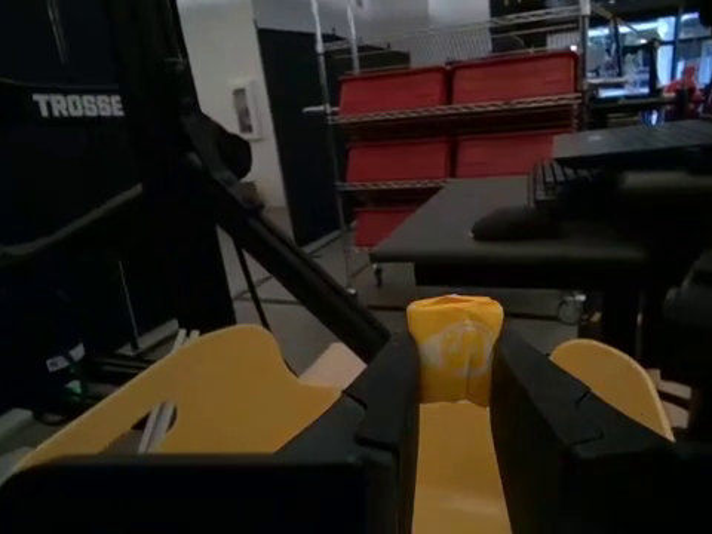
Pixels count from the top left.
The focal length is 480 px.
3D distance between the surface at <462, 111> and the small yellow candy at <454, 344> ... 2.07 metres.
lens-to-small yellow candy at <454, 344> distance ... 0.10 metres.
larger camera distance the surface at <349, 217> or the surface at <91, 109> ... The surface at <349, 217>.
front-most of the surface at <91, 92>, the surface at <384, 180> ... The surface at <91, 92>.
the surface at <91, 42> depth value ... 2.17 metres.
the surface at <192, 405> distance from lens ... 0.31 metres.
